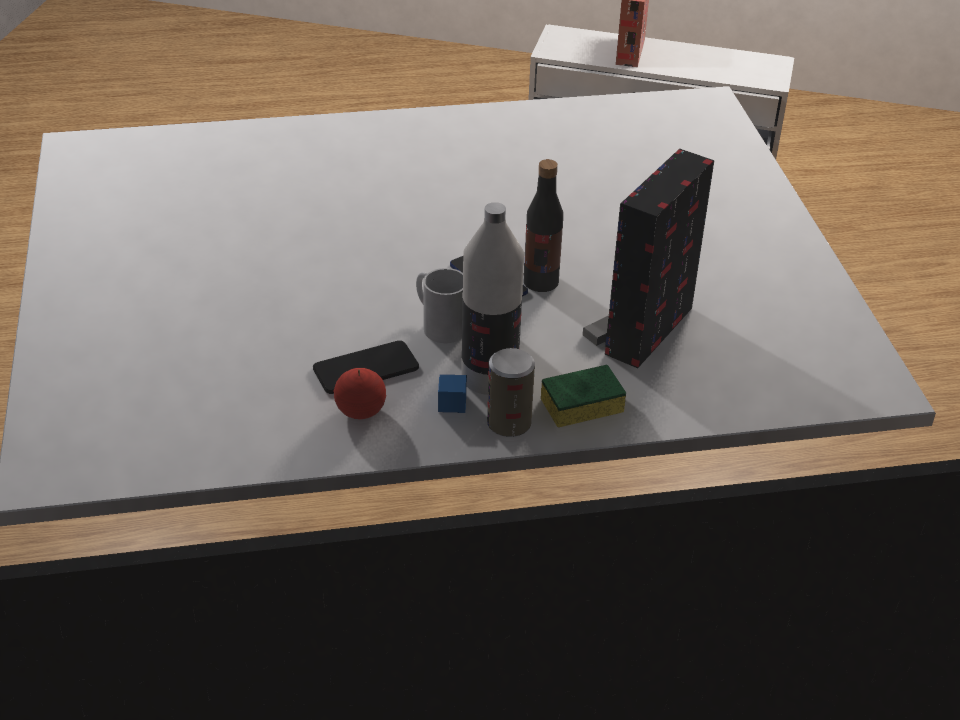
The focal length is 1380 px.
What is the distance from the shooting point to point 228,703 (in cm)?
169.5

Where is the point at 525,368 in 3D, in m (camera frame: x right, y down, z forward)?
(0.065, 0.012, 1.961)

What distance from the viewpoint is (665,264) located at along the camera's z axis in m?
2.081

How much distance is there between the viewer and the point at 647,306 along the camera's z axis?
2083 millimetres

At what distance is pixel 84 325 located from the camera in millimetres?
2209

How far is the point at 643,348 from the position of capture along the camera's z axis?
7.025 ft

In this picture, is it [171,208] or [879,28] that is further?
[879,28]

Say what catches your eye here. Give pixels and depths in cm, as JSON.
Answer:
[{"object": "block", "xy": [452, 393], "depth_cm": 204.2}, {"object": "bottle", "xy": [490, 296], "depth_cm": 198.0}]

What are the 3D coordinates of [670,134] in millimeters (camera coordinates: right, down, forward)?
(374, -443, 2704)

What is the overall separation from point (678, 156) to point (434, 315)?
1.474 ft

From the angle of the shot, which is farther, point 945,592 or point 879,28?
point 879,28

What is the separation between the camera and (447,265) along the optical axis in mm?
2355

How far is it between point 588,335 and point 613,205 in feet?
1.300

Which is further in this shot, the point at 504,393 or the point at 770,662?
the point at 504,393

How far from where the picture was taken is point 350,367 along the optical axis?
2131 mm

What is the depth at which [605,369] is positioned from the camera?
6.858 feet

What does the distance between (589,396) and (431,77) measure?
2.870 metres

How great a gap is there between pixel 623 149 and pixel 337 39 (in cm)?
249.1
